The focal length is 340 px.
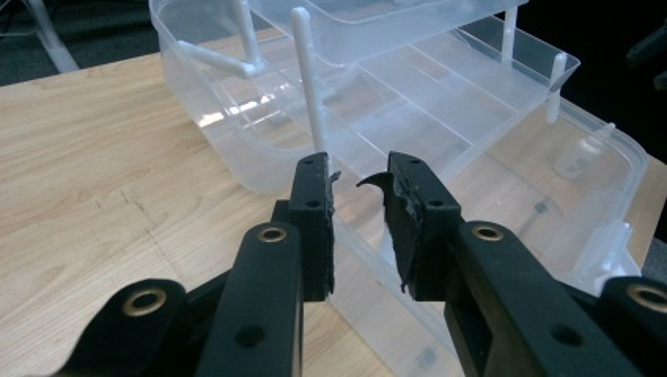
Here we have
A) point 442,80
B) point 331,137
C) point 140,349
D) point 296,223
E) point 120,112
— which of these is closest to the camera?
point 140,349

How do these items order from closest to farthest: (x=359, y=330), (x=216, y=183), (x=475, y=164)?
(x=359, y=330) < (x=216, y=183) < (x=475, y=164)

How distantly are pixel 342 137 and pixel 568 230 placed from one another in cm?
32.4

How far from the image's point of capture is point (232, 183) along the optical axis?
341 millimetres

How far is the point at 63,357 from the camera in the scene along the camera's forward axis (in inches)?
8.82

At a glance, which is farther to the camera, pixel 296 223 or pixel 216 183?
pixel 216 183

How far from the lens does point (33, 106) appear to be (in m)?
0.356

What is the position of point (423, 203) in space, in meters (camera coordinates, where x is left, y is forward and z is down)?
(-0.022, 0.082, 0.004)

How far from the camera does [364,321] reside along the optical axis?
0.910 ft

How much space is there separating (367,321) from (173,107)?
317 millimetres

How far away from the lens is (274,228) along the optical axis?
79mm

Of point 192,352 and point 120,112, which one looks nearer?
point 192,352

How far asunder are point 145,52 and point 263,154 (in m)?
1.611

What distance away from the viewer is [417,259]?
0.280 ft

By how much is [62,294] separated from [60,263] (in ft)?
0.089

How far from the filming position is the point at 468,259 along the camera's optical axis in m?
0.071

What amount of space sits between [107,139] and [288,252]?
359mm

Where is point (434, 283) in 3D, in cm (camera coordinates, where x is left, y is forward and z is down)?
(-2.6, 8.7, 2.5)

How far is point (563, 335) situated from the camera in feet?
0.171

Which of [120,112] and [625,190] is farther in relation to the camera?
[120,112]

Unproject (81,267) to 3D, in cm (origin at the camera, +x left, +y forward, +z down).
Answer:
(19.4, 26.2, 6.2)

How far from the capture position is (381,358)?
0.261m

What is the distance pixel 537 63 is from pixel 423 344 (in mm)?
298
